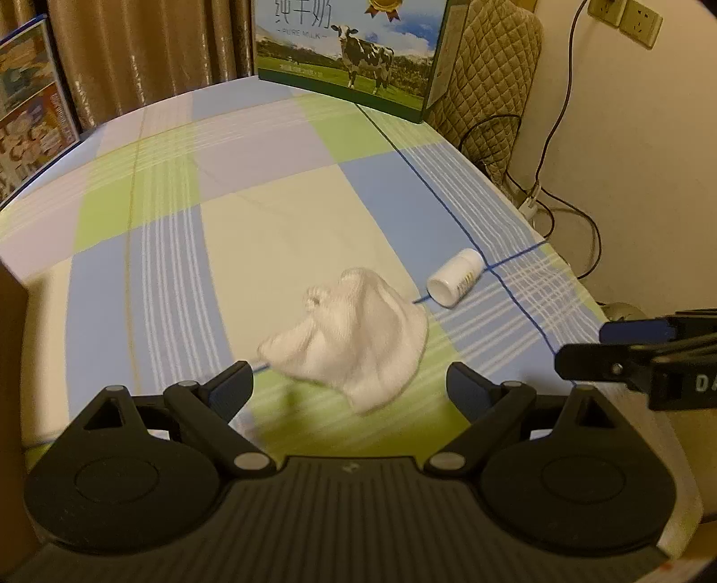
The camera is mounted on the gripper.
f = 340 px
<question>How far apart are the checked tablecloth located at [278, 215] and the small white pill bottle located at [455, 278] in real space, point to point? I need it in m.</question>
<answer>0.156 metres</answer>
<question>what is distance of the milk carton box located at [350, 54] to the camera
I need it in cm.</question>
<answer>It's roughly 34.9 centimetres from the lens.</answer>
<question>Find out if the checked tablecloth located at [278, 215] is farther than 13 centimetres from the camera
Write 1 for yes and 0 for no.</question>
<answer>1</answer>
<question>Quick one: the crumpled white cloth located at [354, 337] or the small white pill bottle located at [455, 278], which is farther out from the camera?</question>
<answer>My answer is the small white pill bottle.</answer>
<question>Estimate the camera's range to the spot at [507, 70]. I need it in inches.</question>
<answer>22.0 inches, roughly.</answer>
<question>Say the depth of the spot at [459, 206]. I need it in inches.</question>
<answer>Close to 12.2 inches.</answer>
